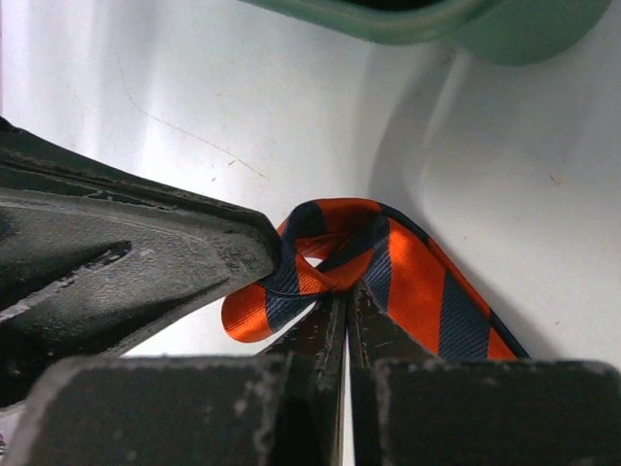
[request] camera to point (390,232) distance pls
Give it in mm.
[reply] Maybe 153 millimeters.
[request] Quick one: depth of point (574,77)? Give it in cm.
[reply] Around 12.1 centimeters.
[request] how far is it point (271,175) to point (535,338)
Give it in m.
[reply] Roughly 0.141 meters.
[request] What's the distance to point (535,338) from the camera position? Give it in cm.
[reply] Estimated at 14.0 centimeters.
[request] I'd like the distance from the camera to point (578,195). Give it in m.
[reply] Its depth is about 0.125 meters.
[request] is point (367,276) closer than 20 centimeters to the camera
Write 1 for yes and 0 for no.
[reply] 1
